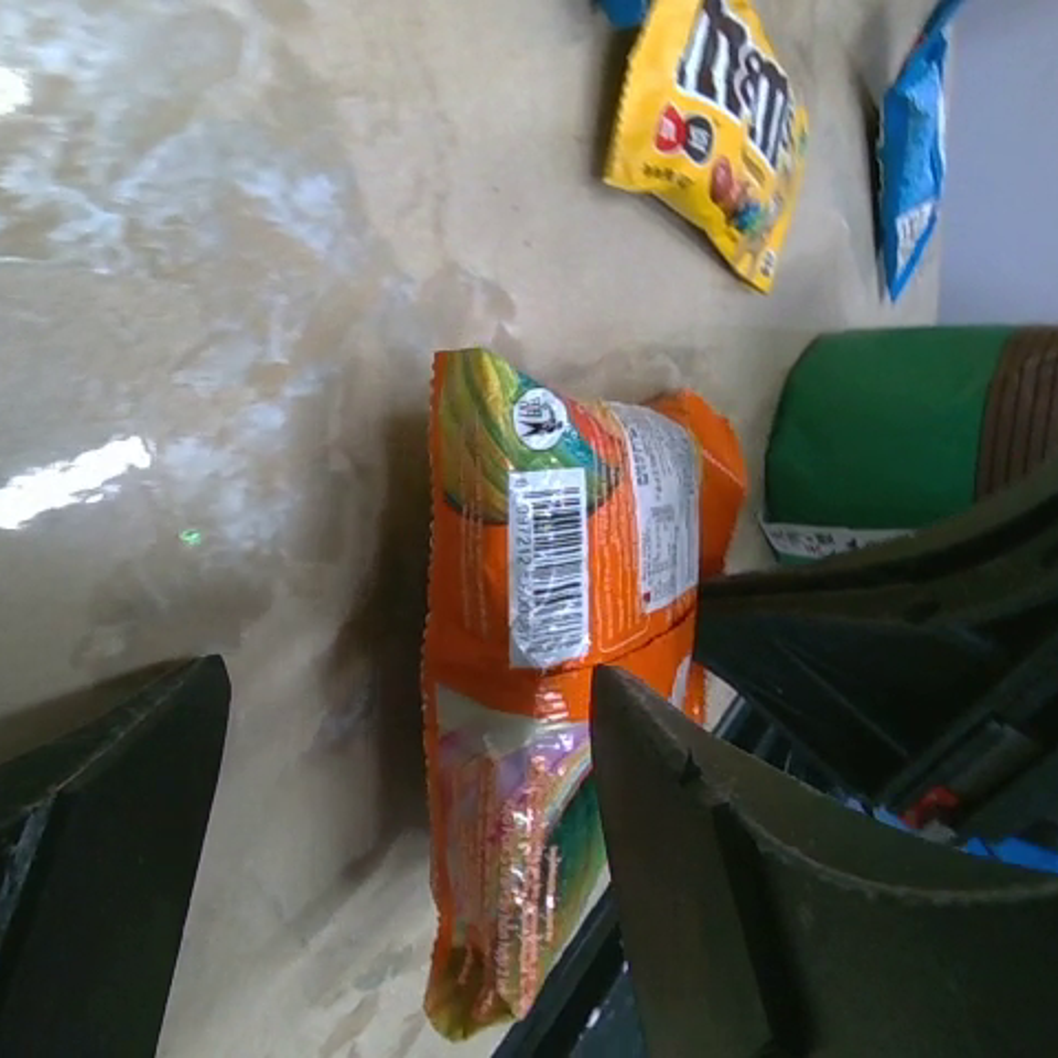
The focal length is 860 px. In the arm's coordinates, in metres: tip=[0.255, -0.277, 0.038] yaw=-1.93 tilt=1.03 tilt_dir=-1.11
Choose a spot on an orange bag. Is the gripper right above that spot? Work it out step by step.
Orange bag: at (560, 664)
Where the gripper would land: (295, 645)
Error right in the picture ≈ 0.026 m
Error up in the picture ≈ 0.000 m
Picture right, in the arm's axes = (cos(yaw), sin(yaw)) = (cos(-1.93), sin(-1.93)) = (-0.352, -0.936)
Picture up, in the arm's axes = (-sin(yaw), cos(yaw)) = (0.936, -0.352)
Move = error right · picture right + error up · picture up = 0.026 · (-0.352, -0.936) + 0.000 · (0.936, -0.352) = (-0.009, -0.024) m
Goal = tip + move = (0.255, -0.277) + (-0.009, -0.024) = (0.246, -0.301) m
Distance to move = √((-0.009)² + (-0.024)²) = 0.026 m
Lined up (within 0.02 m)? 0.026 ≥ 0.02, so no
